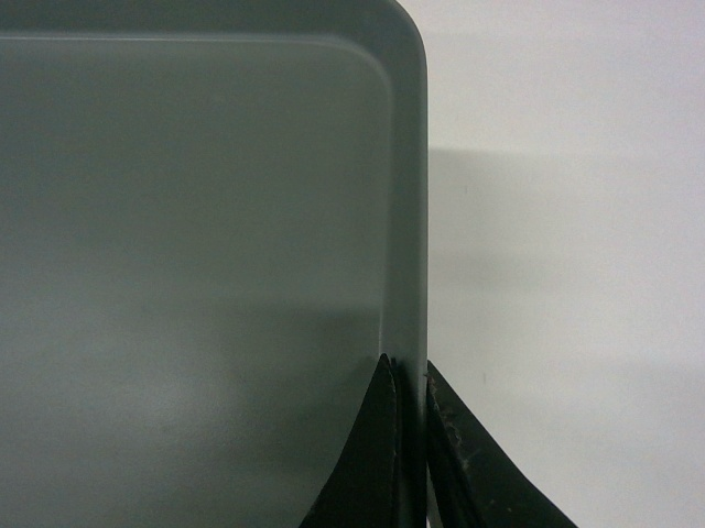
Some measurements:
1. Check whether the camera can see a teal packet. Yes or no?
no
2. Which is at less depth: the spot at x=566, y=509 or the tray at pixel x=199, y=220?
tray at pixel x=199, y=220
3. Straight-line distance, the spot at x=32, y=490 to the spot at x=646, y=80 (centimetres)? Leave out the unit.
30.7
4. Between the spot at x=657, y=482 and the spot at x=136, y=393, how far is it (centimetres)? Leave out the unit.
18.6
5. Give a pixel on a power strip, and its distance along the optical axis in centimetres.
not visible
